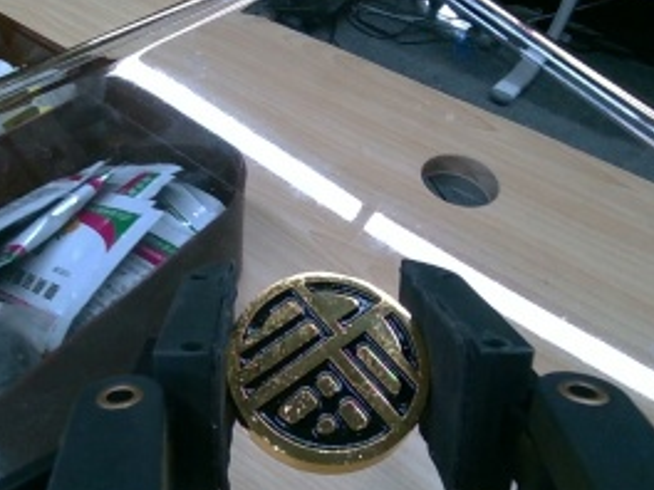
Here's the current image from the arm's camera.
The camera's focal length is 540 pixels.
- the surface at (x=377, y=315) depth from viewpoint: 0.09 m.
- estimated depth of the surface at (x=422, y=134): 0.38 m.
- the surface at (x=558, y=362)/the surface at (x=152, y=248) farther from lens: The surface at (x=558, y=362).
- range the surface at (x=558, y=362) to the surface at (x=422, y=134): 0.18 m.
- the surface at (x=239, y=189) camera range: 0.24 m.
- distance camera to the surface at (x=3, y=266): 0.22 m.
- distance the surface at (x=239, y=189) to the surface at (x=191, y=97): 0.18 m.
